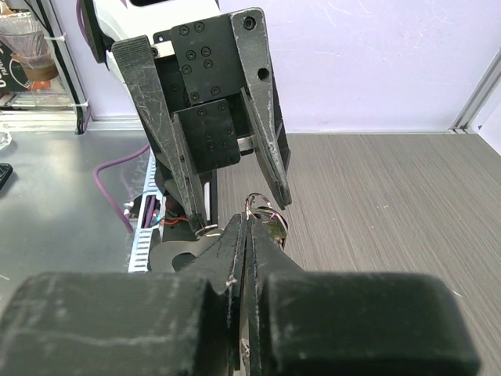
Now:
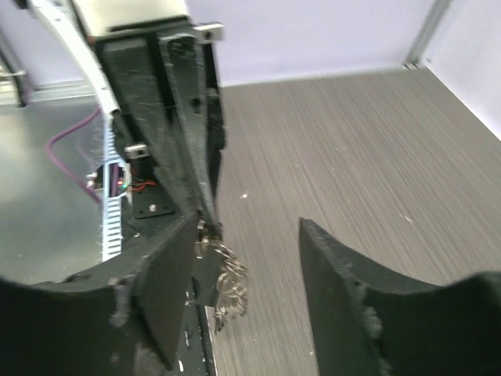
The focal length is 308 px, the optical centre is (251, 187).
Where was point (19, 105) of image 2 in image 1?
[77, 132]
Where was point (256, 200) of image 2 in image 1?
[289, 249]
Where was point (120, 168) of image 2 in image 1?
[157, 201]
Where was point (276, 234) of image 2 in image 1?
hidden
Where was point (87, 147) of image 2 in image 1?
[129, 177]
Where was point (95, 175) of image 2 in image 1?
[132, 204]
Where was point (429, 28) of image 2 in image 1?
[481, 95]
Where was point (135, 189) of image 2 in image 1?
[168, 223]
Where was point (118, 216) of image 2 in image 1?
[147, 248]
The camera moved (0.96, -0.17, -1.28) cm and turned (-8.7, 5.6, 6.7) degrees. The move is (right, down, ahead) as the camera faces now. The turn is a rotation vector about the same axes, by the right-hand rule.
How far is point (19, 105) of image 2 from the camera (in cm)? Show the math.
In image 1: (77, 132)
Lens distortion: small
With the camera's turn undone = (77, 132) rotated by (8.7, -5.6, -6.7) degrees = (19, 102)
Disparity in y = 102 − 105 = -3 px, too small to triangulate
Estimated depth ≈ 65.7 cm
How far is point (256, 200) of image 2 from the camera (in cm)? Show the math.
In image 1: (289, 249)
Lens distortion: small
With the camera's turn undone = (289, 249) rotated by (8.7, -5.6, -6.7) degrees = (262, 198)
Disparity in x = 262 − 256 = 6 px, too small to triangulate
Estimated depth ≈ 54.8 cm
